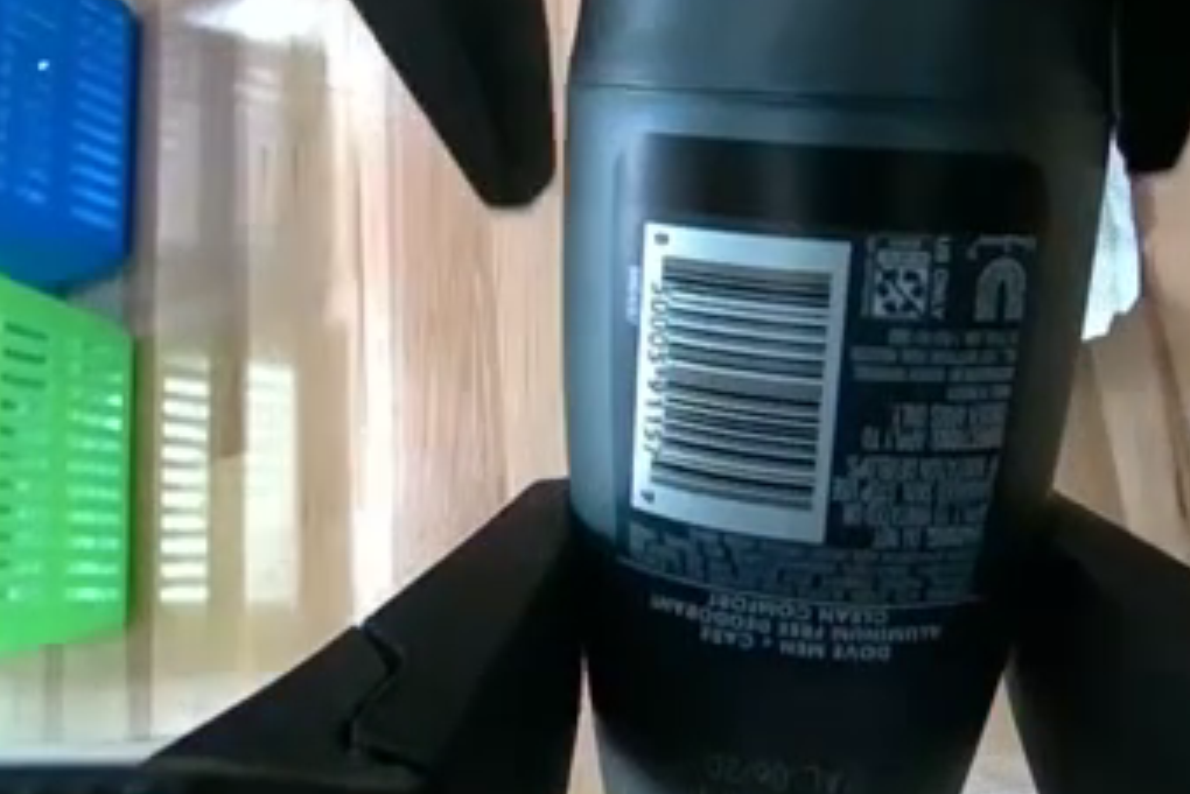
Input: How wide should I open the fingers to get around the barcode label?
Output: About 1.5cm, judging by the image.
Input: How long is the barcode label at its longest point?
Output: Looks like 2.2cm.
